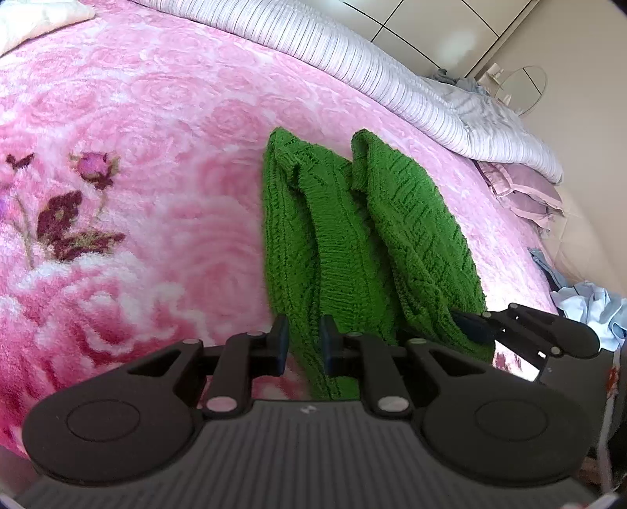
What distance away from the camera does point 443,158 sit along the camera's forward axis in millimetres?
772

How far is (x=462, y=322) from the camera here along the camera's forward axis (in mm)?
194

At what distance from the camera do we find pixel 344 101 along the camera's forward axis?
607mm

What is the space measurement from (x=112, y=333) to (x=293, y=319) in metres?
0.11

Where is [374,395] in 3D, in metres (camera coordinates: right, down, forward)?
(0.017, 0.035, 0.063)

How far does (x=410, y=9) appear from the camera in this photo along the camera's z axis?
5.056 ft

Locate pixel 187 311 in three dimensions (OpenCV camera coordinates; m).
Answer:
(-0.071, 0.037, 0.162)

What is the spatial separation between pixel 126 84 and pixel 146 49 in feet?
0.53

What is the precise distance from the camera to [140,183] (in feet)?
0.65

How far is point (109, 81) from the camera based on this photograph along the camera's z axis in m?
0.26

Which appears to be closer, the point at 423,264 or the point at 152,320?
the point at 152,320

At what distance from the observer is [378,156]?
0.29 metres

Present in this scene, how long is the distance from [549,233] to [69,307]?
1562mm

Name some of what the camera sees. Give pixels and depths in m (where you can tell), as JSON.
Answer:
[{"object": "lilac ribbed quilt", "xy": [353, 59], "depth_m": 0.655}, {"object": "pink rose-patterned plush blanket", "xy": [157, 165], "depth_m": 0.219}, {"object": "pale blue crumpled cloth", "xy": [592, 305]}]

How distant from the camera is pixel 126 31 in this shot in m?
0.36

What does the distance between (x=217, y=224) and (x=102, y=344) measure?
0.12 meters

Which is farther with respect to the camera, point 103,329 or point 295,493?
point 103,329

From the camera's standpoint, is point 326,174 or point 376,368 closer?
point 376,368
